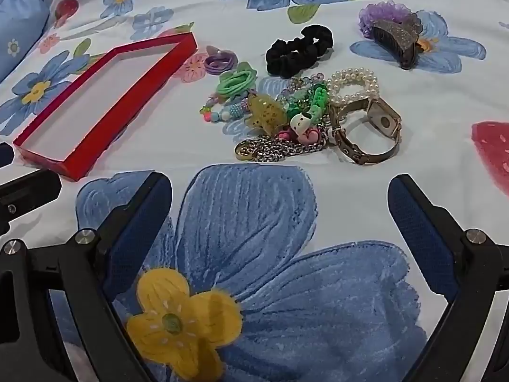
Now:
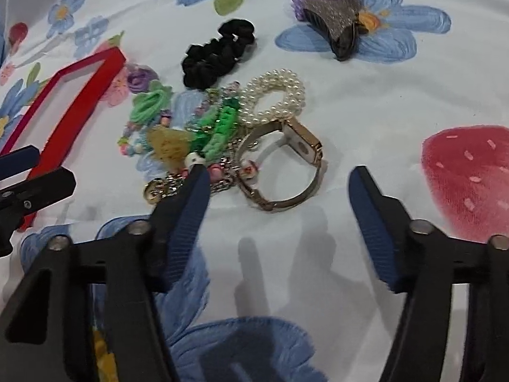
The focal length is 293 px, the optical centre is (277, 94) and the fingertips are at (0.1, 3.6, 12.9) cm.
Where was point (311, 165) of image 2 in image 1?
[388, 138]
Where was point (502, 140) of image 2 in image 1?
out of view
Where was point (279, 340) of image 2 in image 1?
[380, 260]
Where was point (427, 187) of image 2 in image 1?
[476, 153]
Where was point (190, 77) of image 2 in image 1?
[276, 65]
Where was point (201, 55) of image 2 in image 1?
[284, 50]
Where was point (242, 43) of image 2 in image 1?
[324, 45]
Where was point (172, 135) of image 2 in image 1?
[273, 104]
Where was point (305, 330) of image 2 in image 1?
[402, 249]
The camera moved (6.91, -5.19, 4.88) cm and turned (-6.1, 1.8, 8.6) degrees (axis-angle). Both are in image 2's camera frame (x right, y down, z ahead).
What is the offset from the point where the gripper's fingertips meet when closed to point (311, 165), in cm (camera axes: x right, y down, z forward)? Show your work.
Match in image 1: (388, 138)
Lens distortion: small
With the camera's turn undone = (388, 138) rotated by (6.1, -1.8, -8.6) degrees = (380, 90)
Shift in y = 90 - 165 = -75 px
Pixels from centre = 90 - 94 = -4 px
Depth = (focal length × move down - pixels from centre × move ahead) / shift = (293 × (-5.19) - (-4) × 4.88) / (-75) = (-1520.67 - (-19.52)) / (-75) = -1501.15 / (-75) = 20.0 cm
Right of the camera = (x - centre x) × depth / focal length = (311 - 277) × 20.0 / 293 = 2.3 cm
Down from the camera = (y - centre y) × depth / focal length = (165 - 94) × 20.0 / 293 = 4.8 cm
From the fingertips = (right, down, depth) - fingertips = (2.3, 4.8, 20.0) - (0.1, 3.6, 12.9) = (2.2, 1.2, 7.1) cm
Would closing now pinch that exact spot? no
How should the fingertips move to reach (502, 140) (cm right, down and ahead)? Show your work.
Match in image 1: out of view, so can't triangulate
Estimated depth ≈ 15.6 cm
Right of the camera ≈ 15.5 cm
Down from the camera ≈ 3.1 cm
From the fingertips = (right, down, depth) - fingertips = (15.5, 3.1, 15.6) - (0.1, 3.6, 12.9) = (15.4, -0.5, 2.7) cm
Would closing now pinch that exact spot? no
